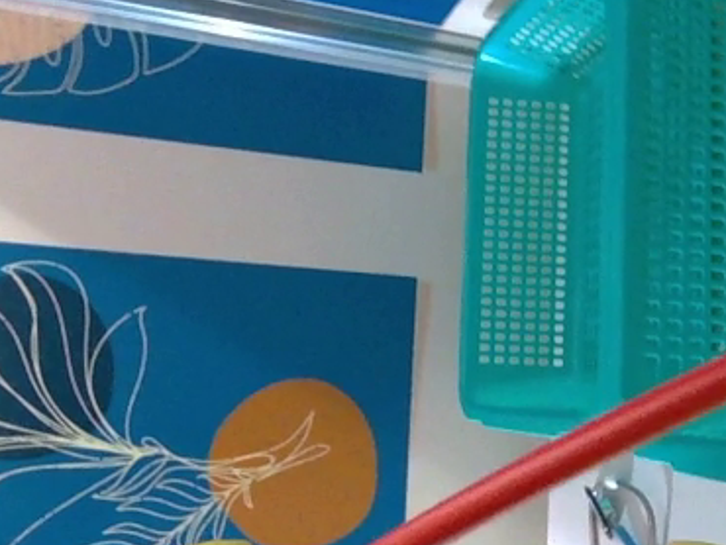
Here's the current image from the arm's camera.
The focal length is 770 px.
Measured from the camera, point <232, 398> is 73.1 centimeters away.
The segment joining point <232, 398> and point <597, 48> has a length of 45.6 centimeters.
Point <161, 230> has a depth from the camera of 73.7 centimeters.
Seen from the camera, point <360, 59> lies further off than point <597, 48> by about 13.0 centimeters.
From the viewpoint of this photo, point <167, 316> is 72.9 centimeters away.
Measured from the camera, point <491, 146> is 71.8 centimeters away.
